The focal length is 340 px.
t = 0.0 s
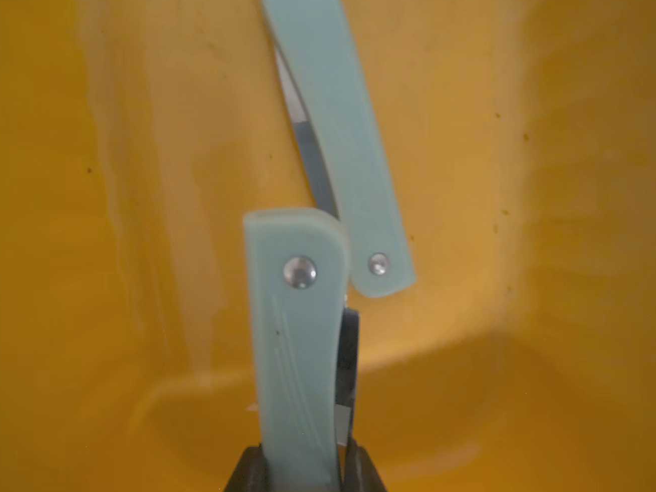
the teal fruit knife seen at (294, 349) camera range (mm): 75
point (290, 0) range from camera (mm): 117
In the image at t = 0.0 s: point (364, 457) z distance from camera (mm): 83
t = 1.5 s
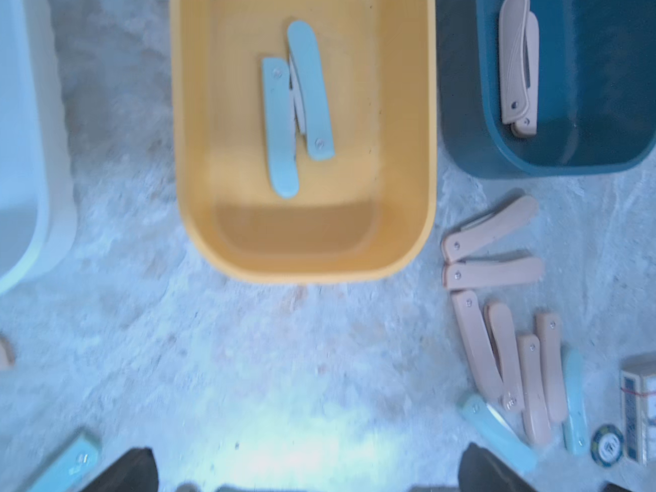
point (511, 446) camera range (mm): 307
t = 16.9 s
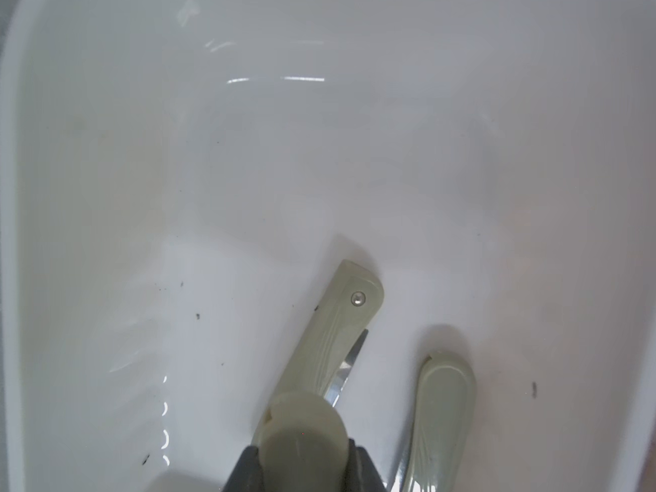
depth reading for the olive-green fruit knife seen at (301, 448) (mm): 78
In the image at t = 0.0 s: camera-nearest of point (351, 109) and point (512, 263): point (351, 109)
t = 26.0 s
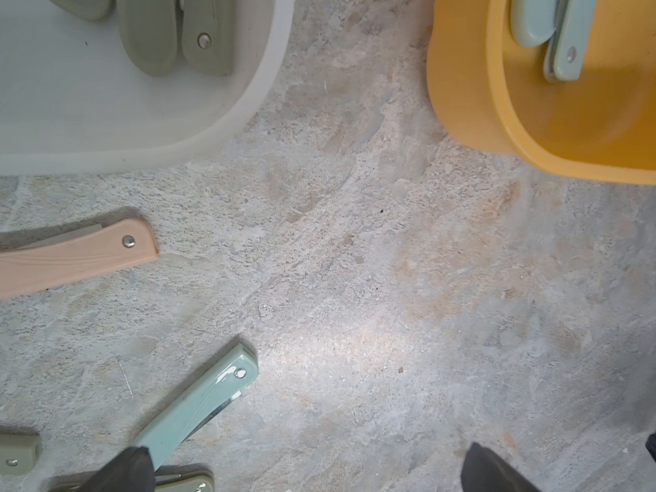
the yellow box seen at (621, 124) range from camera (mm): 214
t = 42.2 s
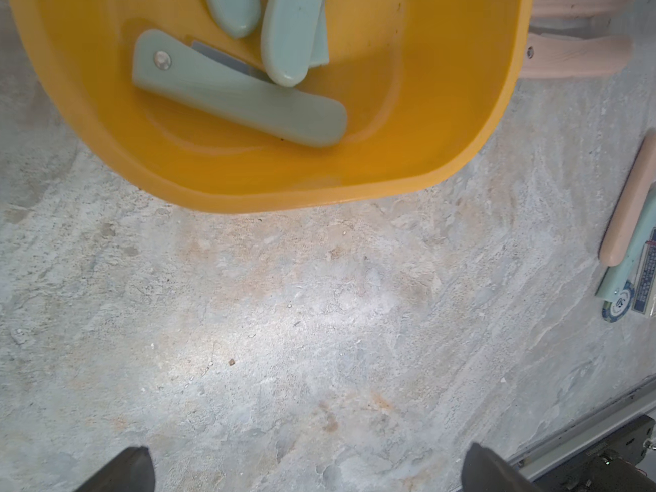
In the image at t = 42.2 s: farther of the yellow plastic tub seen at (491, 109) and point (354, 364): point (354, 364)
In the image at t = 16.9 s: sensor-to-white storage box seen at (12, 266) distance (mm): 86
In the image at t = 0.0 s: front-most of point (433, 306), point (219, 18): point (219, 18)
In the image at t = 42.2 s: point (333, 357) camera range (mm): 222
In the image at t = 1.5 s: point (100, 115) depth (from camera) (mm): 230
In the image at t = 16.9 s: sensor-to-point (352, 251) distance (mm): 139
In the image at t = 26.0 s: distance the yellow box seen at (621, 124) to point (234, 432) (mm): 295
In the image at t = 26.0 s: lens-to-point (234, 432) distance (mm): 207
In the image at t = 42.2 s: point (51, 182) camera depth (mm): 139
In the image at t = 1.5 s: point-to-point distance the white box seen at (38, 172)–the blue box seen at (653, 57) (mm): 427
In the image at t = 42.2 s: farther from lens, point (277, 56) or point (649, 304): point (649, 304)
